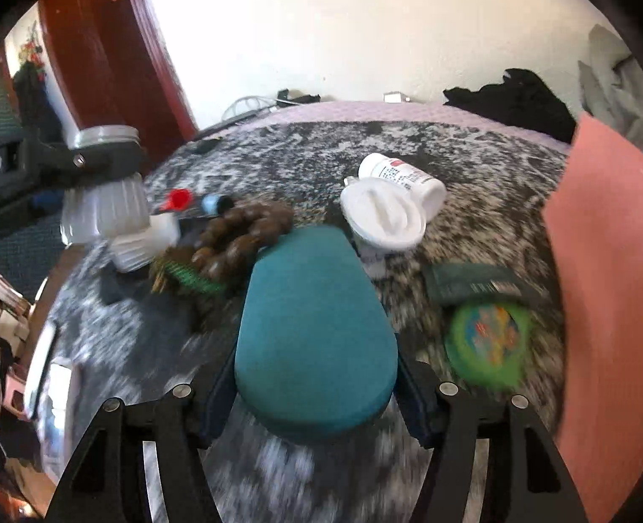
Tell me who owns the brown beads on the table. The photo can't tell who owns the brown beads.
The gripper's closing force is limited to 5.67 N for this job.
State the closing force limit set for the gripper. The gripper's closing force limit is 5.67 N.
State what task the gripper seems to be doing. It seems to be picking up or placing a teal object on a cluttered table.
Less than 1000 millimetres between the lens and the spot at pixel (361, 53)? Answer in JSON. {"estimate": true}
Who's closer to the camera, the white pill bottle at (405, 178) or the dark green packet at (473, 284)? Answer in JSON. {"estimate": "dark green packet"}
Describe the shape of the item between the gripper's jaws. A rounded, elongated oval, narrower at the far end
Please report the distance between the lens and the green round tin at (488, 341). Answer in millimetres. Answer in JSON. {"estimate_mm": 124}
